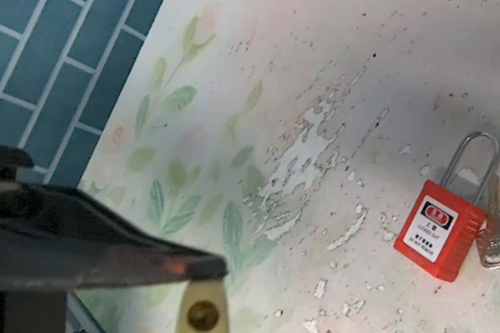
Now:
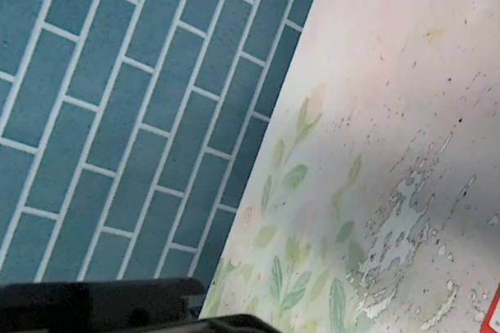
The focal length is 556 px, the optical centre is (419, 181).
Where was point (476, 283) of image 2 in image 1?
[386, 206]
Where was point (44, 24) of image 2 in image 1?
out of view
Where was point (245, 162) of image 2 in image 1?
[113, 79]
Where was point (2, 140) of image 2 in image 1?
out of view
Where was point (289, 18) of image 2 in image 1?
out of view
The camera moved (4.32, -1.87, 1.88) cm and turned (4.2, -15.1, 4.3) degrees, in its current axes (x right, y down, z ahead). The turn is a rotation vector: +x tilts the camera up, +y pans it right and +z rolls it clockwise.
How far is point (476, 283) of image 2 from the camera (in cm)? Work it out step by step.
Match in image 1: (386, 206)
Lens distortion: small, but non-square pixels can throw off triangulation
Depth by eye ~ 35.2 cm
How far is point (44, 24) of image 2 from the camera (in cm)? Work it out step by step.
Match in image 1: out of view, so can't triangulate
Depth by eye ~ 60.2 cm
